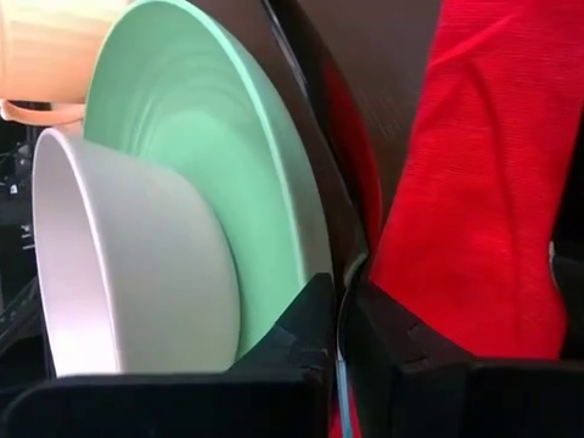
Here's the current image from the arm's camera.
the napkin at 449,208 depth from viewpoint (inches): 4.6
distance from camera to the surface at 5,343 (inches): 22.6
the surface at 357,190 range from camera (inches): 5.4
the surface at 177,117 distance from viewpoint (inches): 8.3
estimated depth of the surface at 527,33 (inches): 3.9
